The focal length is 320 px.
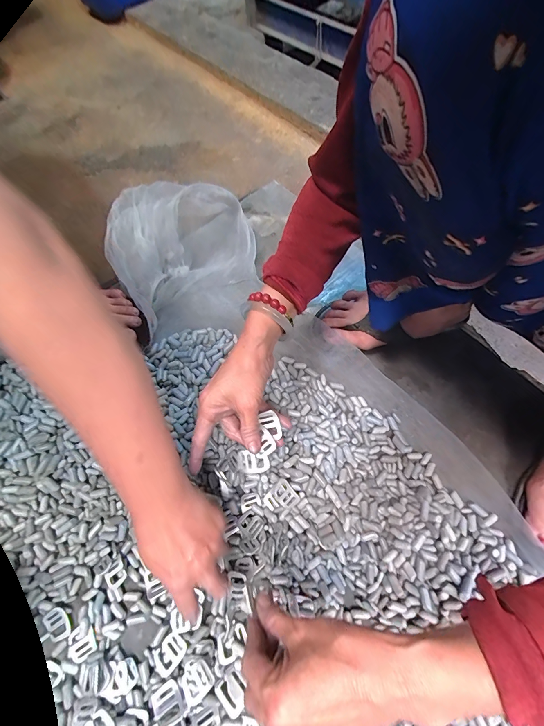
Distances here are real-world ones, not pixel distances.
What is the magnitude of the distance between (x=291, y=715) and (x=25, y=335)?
0.907 ft

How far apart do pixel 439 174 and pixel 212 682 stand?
0.457 metres

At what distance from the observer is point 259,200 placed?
64.0 cm

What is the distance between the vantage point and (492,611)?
0.206 meters

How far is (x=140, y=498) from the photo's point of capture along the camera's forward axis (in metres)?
0.266

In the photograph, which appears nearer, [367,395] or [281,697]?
[281,697]

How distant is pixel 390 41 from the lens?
0.450 feet

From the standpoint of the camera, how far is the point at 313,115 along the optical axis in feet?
3.106

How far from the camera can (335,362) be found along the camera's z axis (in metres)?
0.473

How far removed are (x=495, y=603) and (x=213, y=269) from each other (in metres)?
0.528

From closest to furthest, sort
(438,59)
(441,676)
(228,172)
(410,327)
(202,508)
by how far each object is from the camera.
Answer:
(438,59), (441,676), (202,508), (410,327), (228,172)

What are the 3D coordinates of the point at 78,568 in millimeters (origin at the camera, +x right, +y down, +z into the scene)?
(-226, 240, 378)

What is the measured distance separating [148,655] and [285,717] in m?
0.235

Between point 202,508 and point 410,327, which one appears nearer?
point 202,508

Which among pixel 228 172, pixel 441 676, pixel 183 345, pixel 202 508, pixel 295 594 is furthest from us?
pixel 228 172

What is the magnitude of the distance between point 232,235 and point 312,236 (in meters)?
0.286

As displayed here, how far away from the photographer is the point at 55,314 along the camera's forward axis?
20.4 cm

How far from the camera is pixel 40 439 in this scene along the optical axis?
0.406 m

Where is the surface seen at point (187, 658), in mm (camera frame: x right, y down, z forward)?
(-88, 309, 338)

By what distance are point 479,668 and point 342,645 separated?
0.253ft

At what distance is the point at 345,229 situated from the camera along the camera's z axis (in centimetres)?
34.7

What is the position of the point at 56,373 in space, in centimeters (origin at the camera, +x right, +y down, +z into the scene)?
(-14.1, 0.7, 21.1)

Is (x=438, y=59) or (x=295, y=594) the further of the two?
(x=295, y=594)
